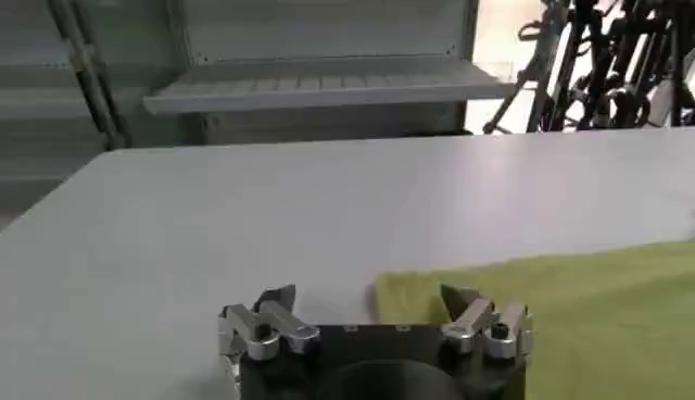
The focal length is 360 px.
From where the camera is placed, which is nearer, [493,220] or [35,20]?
[493,220]

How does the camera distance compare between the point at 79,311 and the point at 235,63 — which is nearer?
the point at 79,311

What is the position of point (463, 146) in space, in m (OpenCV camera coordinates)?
(0.136, -0.069, 0.425)

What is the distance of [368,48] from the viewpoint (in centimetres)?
115.2

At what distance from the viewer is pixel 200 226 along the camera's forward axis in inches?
11.62

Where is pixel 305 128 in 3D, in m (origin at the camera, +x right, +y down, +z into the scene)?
(-0.147, -0.258, 1.228)

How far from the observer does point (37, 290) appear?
23.6cm

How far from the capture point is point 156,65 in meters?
0.943

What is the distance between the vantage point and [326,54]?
1151 millimetres

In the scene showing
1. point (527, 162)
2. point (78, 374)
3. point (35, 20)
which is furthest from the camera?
point (35, 20)

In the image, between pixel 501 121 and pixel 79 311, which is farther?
pixel 501 121

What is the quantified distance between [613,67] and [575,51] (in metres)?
0.159

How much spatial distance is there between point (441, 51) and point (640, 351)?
115.4 cm

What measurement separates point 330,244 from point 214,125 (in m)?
1.061

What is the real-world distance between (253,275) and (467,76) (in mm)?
897

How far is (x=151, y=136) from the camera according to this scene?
0.896 m

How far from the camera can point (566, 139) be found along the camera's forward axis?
0.440 m

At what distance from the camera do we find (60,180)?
1226 mm

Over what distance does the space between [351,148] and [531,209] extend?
20.4cm

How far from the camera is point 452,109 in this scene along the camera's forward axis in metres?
1.241

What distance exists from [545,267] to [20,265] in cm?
37.3

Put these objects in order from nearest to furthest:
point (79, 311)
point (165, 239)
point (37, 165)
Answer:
point (79, 311), point (165, 239), point (37, 165)

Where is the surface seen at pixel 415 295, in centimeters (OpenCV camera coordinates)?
(4.2, 5.7, 22.4)
